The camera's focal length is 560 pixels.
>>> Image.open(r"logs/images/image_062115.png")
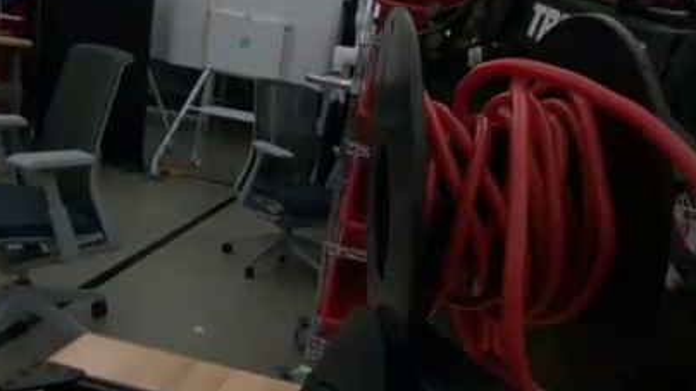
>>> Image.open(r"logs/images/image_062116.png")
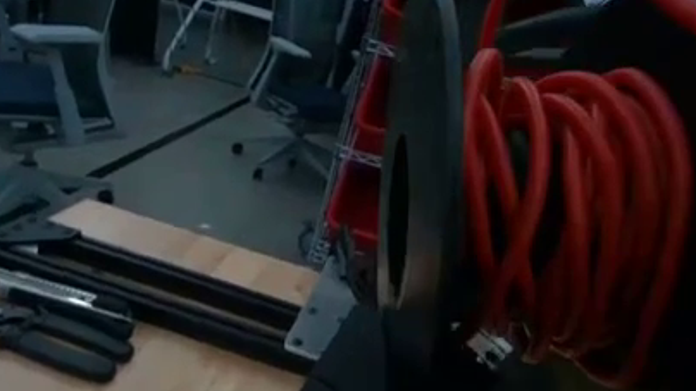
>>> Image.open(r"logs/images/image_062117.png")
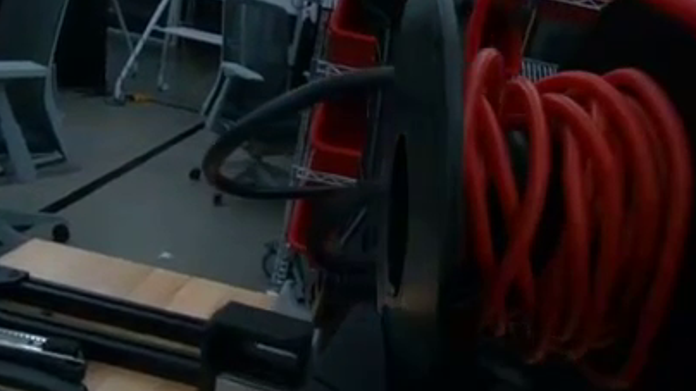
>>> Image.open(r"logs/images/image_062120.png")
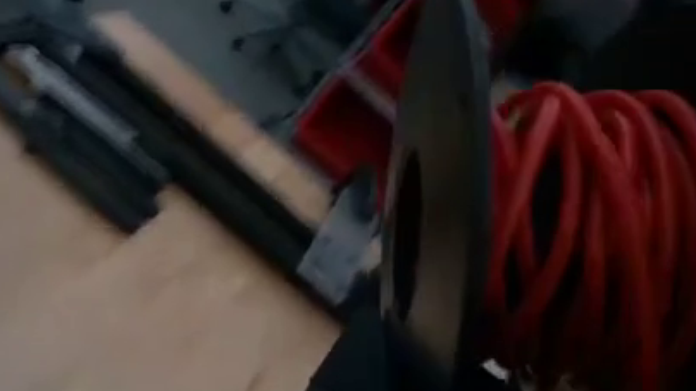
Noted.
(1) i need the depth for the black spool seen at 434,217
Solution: 0.3 ft.
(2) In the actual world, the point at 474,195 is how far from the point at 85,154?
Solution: 1.3 ft.
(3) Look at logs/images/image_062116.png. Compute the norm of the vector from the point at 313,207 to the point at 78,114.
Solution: 3.9 ft.
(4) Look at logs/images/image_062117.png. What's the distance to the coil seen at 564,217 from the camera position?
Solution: 0.3 ft.
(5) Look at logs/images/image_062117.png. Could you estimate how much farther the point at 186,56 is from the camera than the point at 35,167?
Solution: 10.0 ft.
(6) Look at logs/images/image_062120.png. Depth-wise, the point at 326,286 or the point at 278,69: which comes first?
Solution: The point at 326,286.
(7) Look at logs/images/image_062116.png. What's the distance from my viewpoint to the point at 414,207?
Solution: 0.3 ft.
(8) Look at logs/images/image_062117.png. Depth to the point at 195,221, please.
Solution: 8.6 ft.
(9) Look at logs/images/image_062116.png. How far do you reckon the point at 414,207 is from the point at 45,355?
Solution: 1.4 ft.
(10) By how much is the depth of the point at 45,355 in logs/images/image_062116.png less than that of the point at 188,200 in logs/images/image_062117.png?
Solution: 8.0 ft.
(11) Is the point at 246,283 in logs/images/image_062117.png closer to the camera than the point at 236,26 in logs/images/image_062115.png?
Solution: Yes.
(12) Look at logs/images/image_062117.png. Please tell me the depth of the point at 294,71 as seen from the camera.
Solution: 10.3 ft.
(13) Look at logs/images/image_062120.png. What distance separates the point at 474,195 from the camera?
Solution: 0.2 ft.
